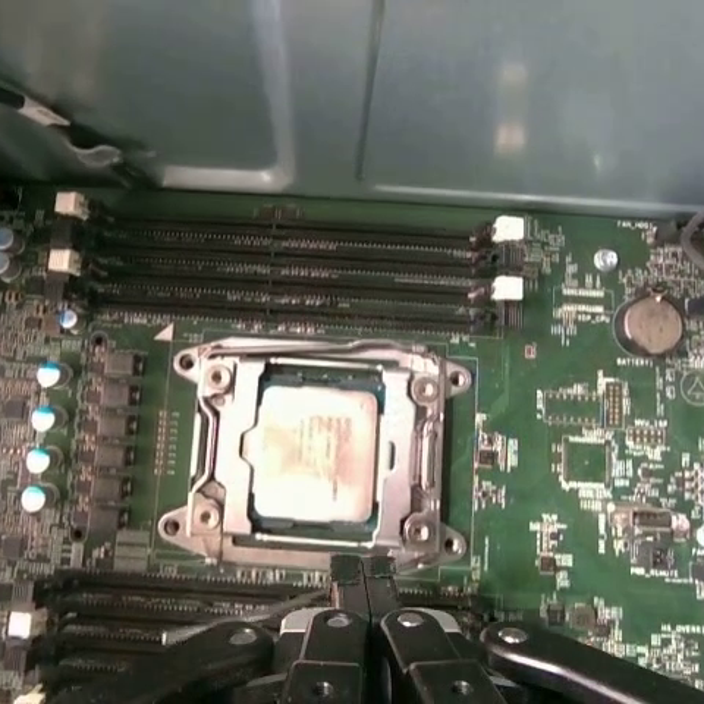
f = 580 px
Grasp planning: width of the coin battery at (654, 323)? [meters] 0.023 m.
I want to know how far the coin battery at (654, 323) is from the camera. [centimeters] 19.9 cm.
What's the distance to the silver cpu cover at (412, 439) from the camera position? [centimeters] 19.3 cm.
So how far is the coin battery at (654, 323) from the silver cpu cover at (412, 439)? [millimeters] 93 mm.
